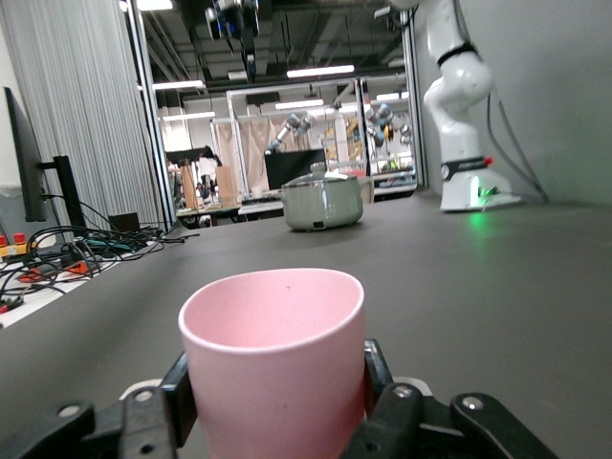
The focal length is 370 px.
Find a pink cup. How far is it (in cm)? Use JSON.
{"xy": [247, 380], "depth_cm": 10.4}
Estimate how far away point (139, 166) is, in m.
2.638
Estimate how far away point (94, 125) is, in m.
2.573
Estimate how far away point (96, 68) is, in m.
2.544
